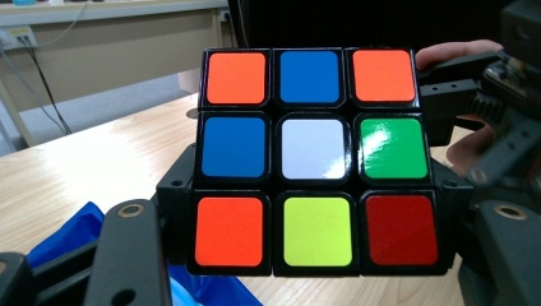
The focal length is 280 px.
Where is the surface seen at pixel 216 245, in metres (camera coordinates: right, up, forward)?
(-0.014, -0.023, 0.070)

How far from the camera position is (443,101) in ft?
0.532

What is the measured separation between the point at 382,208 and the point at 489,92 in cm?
13.3

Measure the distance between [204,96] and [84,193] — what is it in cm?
30.4

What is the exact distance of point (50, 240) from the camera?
216mm

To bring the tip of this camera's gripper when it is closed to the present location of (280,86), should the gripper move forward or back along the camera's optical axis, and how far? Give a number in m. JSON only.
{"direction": "back", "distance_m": 0.034}

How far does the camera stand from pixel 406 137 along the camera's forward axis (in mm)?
73

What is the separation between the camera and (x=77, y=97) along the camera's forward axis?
1.364 metres

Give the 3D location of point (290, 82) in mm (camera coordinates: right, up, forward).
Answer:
(6, 20, 78)

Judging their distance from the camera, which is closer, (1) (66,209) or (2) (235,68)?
(2) (235,68)

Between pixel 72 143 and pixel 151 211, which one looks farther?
pixel 72 143

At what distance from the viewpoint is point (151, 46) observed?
5.035 feet

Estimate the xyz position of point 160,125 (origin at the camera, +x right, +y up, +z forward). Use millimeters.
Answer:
(-177, 44, 446)

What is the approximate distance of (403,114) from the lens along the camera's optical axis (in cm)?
7.5

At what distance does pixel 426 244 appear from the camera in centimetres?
6.6

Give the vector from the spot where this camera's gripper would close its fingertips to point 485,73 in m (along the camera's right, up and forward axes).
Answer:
(0.109, 0.046, 0.040)

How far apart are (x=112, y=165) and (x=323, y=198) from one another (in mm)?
355

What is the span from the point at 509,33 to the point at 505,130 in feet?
0.155

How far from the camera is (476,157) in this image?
0.578ft

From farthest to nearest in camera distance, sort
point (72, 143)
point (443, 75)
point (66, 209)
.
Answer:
point (72, 143), point (66, 209), point (443, 75)

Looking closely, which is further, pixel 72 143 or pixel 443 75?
pixel 72 143

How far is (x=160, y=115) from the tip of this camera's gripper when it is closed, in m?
0.420

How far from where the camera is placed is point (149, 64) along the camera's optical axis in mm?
1569

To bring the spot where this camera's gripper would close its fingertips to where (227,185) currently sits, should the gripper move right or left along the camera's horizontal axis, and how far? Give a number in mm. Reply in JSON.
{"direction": "left", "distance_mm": 21}

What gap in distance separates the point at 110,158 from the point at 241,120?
35.5cm

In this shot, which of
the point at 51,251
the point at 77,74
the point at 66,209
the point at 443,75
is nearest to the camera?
the point at 443,75

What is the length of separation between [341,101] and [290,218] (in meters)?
0.035
